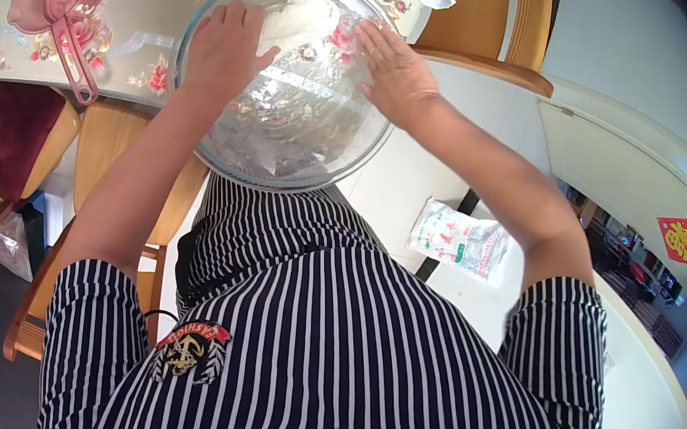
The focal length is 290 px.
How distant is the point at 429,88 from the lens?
0.31 meters

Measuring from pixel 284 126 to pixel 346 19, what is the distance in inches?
7.89

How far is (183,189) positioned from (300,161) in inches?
18.61

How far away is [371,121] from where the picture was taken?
1.423 feet

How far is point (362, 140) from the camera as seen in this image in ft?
1.43

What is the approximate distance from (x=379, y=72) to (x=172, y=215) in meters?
0.69

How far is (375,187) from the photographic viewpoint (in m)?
1.77

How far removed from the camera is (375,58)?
1.165 feet

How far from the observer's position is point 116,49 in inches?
10.99

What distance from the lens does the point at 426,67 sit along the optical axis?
311 millimetres

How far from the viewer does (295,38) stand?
0.35 metres

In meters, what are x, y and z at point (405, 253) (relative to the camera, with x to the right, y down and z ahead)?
(0.390, 0.233, 1.772)

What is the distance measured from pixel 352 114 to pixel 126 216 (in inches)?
14.04

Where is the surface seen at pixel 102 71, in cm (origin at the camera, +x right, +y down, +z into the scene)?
(-34.4, -22.8, 28.3)

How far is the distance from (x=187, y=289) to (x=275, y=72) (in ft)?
1.11

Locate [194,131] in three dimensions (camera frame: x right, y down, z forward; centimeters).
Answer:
(-15.0, -8.9, 26.5)

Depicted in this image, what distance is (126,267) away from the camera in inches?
8.13
